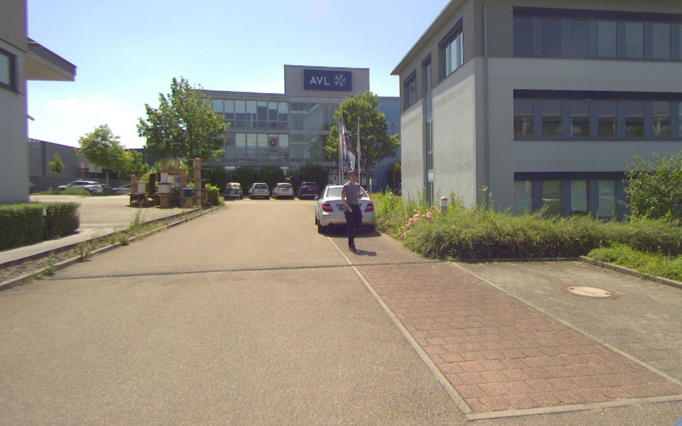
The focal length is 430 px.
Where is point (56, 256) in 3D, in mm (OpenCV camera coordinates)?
(-5583, 807, 8786)

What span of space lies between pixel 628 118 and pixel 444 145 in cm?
767

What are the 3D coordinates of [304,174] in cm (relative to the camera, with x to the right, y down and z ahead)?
(-387, -398, 4606)

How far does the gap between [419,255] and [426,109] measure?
16.7m

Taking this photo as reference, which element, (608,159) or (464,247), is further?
(608,159)

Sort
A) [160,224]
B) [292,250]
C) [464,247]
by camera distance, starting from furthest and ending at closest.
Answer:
[160,224] → [292,250] → [464,247]

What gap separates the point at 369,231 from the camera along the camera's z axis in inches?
522

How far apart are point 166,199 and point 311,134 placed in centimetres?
2807

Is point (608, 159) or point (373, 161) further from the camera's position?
point (373, 161)

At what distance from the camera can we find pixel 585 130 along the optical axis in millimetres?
17087

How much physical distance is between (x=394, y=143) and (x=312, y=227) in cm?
2867

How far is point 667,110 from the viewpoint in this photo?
19.4m

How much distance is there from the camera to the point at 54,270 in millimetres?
7853

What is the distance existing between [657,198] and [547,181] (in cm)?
619

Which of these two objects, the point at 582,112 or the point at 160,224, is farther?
the point at 582,112

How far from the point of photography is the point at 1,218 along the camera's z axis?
8.94 m

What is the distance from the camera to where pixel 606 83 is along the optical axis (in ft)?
55.2

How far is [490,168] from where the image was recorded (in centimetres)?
1654

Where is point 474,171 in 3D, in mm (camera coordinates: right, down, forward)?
(5359, -1618, 16963)

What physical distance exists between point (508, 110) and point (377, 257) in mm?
10952

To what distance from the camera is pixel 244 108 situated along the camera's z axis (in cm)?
4835

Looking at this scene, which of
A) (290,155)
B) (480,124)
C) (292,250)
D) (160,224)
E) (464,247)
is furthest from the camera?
(290,155)

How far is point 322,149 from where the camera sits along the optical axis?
170 ft
